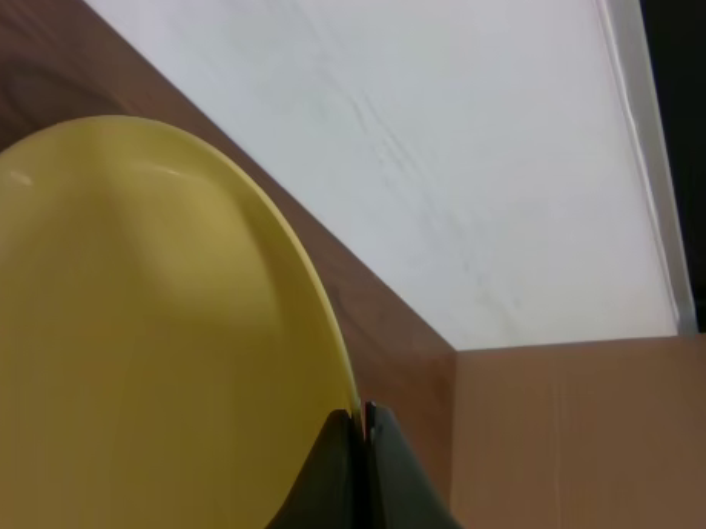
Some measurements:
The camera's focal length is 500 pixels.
camera range to pixel (x=564, y=301):
73.3 cm.
pixel (x=69, y=51) or pixel (x=347, y=216) in front:
Pixel (x=69, y=51).
nearer to lens (pixel (x=424, y=327) / pixel (x=352, y=82)):
Pixel (x=352, y=82).
pixel (x=455, y=457) depth from viewpoint:
84.7 cm.
